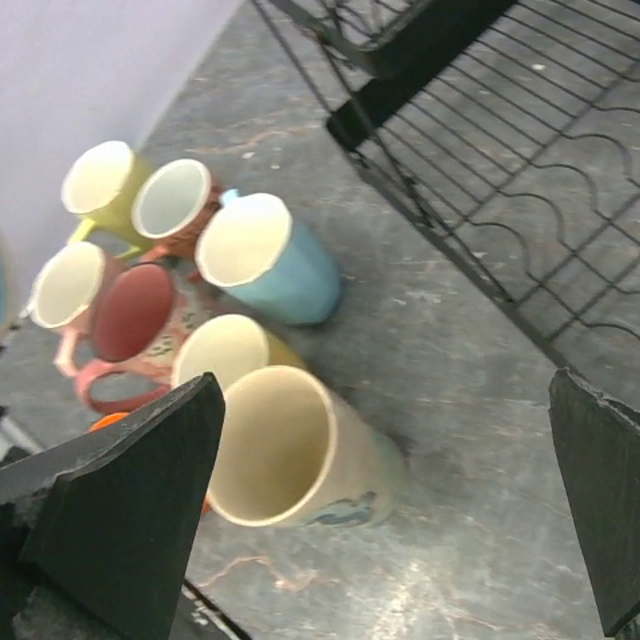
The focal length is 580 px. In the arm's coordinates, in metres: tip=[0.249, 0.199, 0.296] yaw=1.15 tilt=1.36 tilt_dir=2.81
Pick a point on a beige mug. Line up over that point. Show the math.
Beige mug: at (230, 347)
Where the gripper would land: (546, 519)
Gap right in the image ≈ -0.209 m
Gap up in the image ≈ 0.124 m
Image right, in the arm's axes = (cos(yaw), sin(yaw)) = (cos(1.15), sin(1.15)) = (0.408, 0.913)
Image up, in the arm's axes = (-sin(yaw), cos(yaw)) = (-0.913, 0.408)
Move = gap right * image right + gap up * image up = -0.209 * (0.408, 0.913) + 0.124 * (-0.913, 0.408) = (-0.198, -0.140) m
Target = tip + move = (0.249, 0.199) + (-0.198, -0.140) = (0.051, 0.059) m
Distance to move = sqrt((-0.198)^2 + (-0.140)^2) = 0.242 m
Lined up to begin with (within 0.02 m)? 0.242 >= 0.02, so no
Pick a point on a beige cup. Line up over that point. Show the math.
Beige cup: at (312, 446)
Where the gripper would land: (546, 519)
Gap right in the image ≈ -0.148 m
Gap up in the image ≈ 0.050 m
Image right, in the arm's axes = (cos(yaw), sin(yaw)) = (cos(1.15), sin(1.15)) = (0.408, 0.913)
Image up, in the arm's axes = (-sin(yaw), cos(yaw)) = (-0.913, 0.408)
Move = gap right * image right + gap up * image up = -0.148 * (0.408, 0.913) + 0.050 * (-0.913, 0.408) = (-0.106, -0.115) m
Target = tip + move = (0.249, 0.199) + (-0.106, -0.115) = (0.143, 0.084) m
Distance to move = sqrt((-0.106)^2 + (-0.115)^2) = 0.156 m
Lined up to begin with (within 0.02 m)? 0.156 >= 0.02, so no
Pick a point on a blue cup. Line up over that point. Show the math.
Blue cup: at (266, 260)
Where the gripper would land: (546, 519)
Gap right in the image ≈ -0.167 m
Gap up in the image ≈ 0.178 m
Image right, in the arm's axes = (cos(yaw), sin(yaw)) = (cos(1.15), sin(1.15)) = (0.408, 0.913)
Image up, in the arm's axes = (-sin(yaw), cos(yaw)) = (-0.913, 0.408)
Move = gap right * image right + gap up * image up = -0.167 * (0.408, 0.913) + 0.178 * (-0.913, 0.408) = (-0.231, -0.080) m
Target = tip + move = (0.249, 0.199) + (-0.231, -0.080) = (0.018, 0.119) m
Distance to move = sqrt((-0.231)^2 + (-0.080)^2) = 0.244 m
Lined up to begin with (within 0.02 m)? 0.244 >= 0.02, so no
